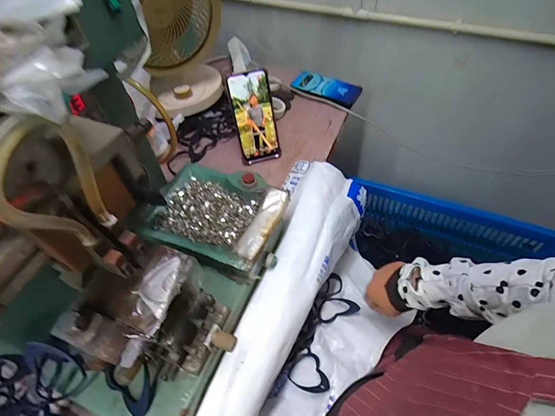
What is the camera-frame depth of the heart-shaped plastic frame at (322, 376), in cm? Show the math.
Opposite edges: (296, 357), (325, 392)
Actual size parallel to the image plane ≈ 7.2 cm
Size in pixels = √((325 - 296)² + (392 - 357)²) = 45 px
Focal length ≈ 330 px
Depth = focal length · actual size / size in pixels = 330 · 7.2 / 45 = 52.8 cm
